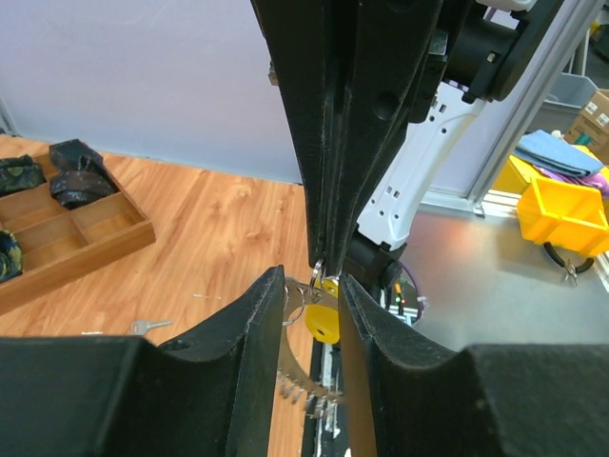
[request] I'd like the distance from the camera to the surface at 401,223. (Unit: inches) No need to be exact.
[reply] 18 inches
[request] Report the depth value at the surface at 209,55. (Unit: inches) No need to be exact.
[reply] 26 inches
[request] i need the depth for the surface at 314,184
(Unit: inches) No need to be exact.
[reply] 6 inches
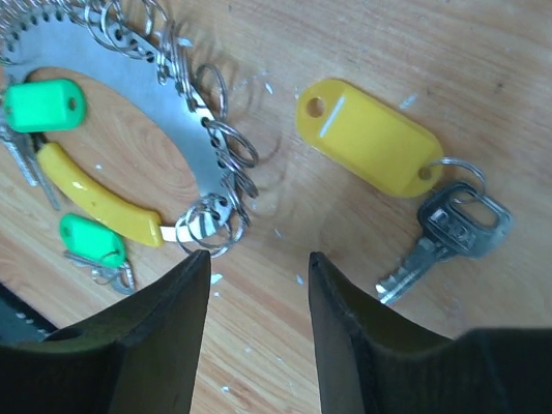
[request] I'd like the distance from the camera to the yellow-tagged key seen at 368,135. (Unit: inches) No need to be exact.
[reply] 5 inches
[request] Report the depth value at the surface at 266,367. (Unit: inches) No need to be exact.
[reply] 7 inches
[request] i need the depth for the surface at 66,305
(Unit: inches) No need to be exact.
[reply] 10 inches
